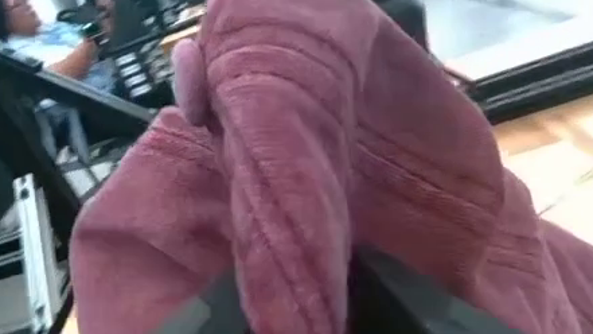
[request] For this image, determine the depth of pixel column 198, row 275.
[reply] 10.9 centimetres
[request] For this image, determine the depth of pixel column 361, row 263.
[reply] 9.3 centimetres
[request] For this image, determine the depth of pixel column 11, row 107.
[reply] 40.5 centimetres
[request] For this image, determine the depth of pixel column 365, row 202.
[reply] 11.2 centimetres
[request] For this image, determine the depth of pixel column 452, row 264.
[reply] 11.4 centimetres
